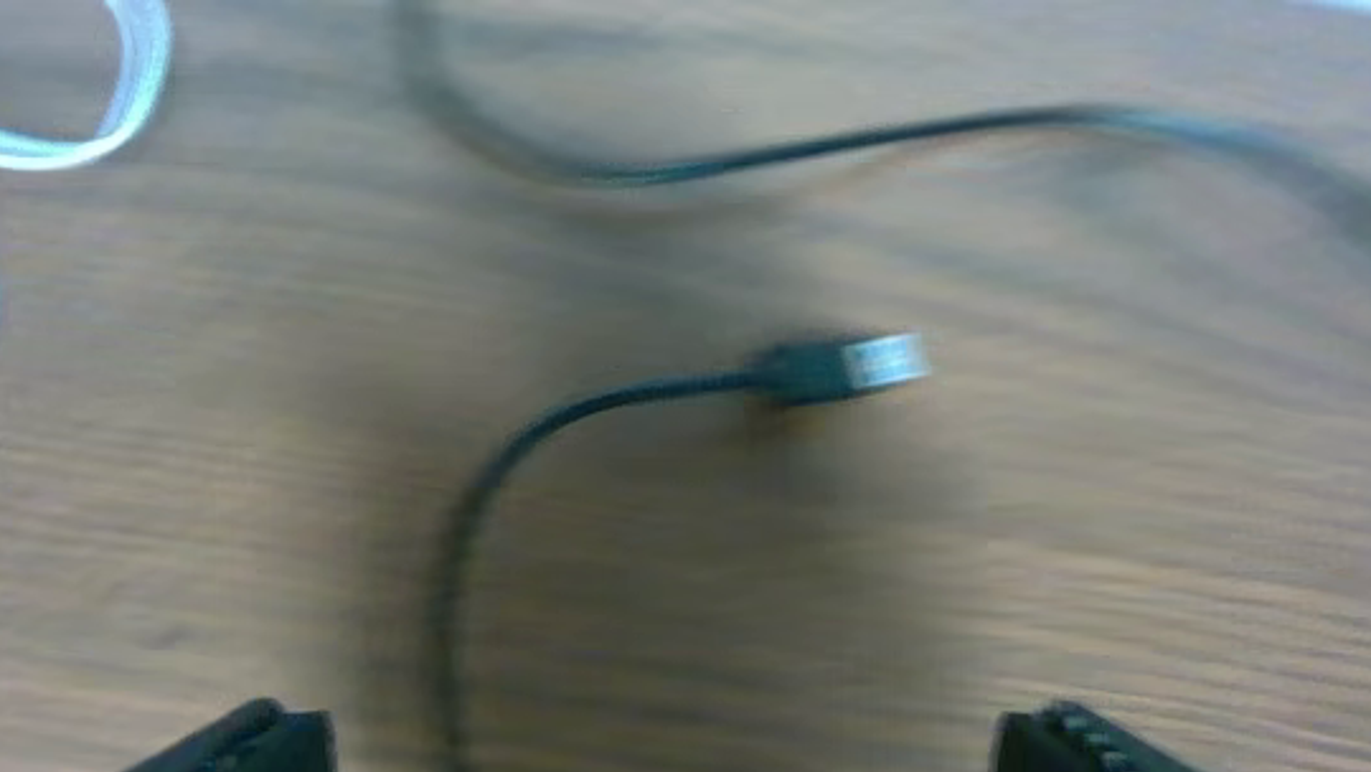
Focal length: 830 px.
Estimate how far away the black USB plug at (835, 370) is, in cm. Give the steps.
Actual span ≈ 4.5 cm
Opposite edges: (758, 378), (925, 362)
Apparent span = √((925 − 758)² + (378 − 362)²) = 168 px
Depth = focal length × actual span ÷ apparent span = 830 × 4.5 ÷ 168 = 22.2 cm
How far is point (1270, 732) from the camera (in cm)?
19.0
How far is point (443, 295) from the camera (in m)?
0.21
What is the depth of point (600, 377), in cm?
20.7
